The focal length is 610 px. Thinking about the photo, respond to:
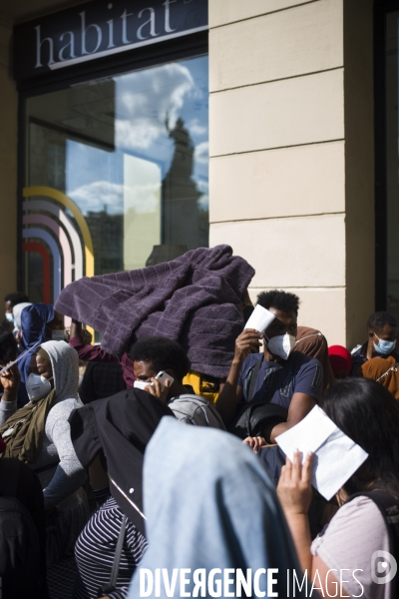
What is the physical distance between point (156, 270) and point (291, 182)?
1.81m

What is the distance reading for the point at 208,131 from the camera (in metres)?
5.95

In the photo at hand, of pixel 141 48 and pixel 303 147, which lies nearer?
pixel 303 147

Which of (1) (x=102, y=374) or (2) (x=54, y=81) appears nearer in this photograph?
(1) (x=102, y=374)

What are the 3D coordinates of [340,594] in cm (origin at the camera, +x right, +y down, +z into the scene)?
(38, 80, 164)

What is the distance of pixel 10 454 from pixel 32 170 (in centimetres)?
528

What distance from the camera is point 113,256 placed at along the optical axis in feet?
23.2

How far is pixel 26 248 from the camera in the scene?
7.67 m

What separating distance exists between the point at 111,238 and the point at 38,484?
479cm

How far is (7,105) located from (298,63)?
165 inches

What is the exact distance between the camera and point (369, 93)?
17.0 ft

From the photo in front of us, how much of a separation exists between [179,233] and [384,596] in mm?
5153

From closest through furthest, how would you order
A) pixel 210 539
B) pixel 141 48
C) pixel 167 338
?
pixel 210 539 < pixel 167 338 < pixel 141 48

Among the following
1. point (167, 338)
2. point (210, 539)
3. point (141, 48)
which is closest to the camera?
point (210, 539)

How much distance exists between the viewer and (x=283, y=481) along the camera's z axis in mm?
1903

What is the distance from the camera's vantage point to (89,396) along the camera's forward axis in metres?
4.55

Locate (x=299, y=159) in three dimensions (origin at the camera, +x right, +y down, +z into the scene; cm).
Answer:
(81, -113, 491)

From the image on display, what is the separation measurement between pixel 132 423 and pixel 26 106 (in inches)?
254

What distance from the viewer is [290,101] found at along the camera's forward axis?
4.95 meters

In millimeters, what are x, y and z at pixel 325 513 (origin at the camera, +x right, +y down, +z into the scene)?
(558, 946, 2682)

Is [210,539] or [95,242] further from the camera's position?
[95,242]

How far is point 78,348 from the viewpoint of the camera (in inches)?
168

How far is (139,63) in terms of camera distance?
668cm
